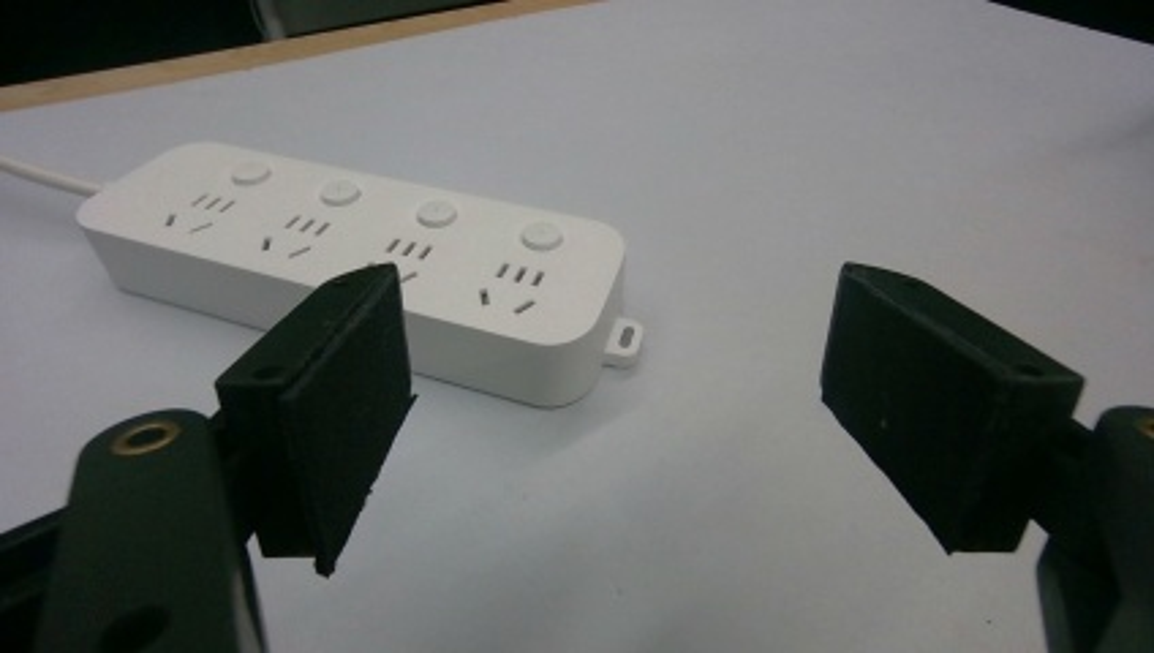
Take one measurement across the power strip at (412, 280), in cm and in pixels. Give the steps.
True size ≈ 21.7 cm
Endpoints: (80, 209), (641, 329)
Size in the image = √((641 − 80)² + (329 − 209)²) = 574 px
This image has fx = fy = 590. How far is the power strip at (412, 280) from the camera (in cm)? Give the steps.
Distance = focal length × true size / size in the image = 590 × 21.7 / 574 = 22.3 cm
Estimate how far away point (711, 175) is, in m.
0.31
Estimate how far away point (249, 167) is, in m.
0.24
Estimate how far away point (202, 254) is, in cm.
20.6
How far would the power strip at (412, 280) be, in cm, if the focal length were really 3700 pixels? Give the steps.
Distance = focal length × true size / size in the image = 3700 × 21.7 / 574 = 139.9 cm
